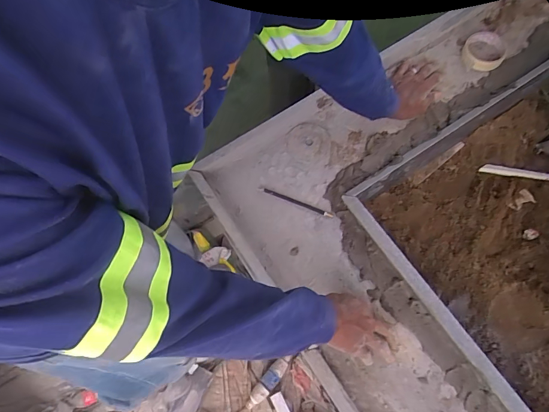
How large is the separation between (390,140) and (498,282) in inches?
12.59

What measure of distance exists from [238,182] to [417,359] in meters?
0.43

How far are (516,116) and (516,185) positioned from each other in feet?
0.50

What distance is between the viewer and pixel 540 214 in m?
0.73

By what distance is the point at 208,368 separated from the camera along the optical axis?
51.70 inches

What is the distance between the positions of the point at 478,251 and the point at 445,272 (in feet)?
0.23

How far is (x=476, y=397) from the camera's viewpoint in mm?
594

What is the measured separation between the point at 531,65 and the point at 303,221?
20.34 inches

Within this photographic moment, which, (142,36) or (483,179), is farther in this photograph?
(483,179)

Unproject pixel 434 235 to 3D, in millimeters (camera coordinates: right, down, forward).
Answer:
(307, 57, 731)

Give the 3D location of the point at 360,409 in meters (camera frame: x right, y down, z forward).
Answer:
(0.137, 0.325, 0.611)

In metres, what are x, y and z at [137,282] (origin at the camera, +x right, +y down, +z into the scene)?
(-0.085, 0.048, 0.240)

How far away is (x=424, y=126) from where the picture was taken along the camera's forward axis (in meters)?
0.74

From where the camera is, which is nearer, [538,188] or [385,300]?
[385,300]

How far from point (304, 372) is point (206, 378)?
0.33 metres

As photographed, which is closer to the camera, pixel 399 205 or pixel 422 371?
pixel 422 371

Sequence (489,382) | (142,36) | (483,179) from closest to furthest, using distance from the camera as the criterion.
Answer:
1. (142,36)
2. (489,382)
3. (483,179)

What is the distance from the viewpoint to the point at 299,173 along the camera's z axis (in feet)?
2.42

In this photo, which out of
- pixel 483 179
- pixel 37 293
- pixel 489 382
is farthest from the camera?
pixel 483 179

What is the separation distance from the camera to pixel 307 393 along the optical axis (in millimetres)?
1280

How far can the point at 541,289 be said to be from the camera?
68.4 cm

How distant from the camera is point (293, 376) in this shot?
1.31 metres

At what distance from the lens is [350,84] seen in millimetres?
569
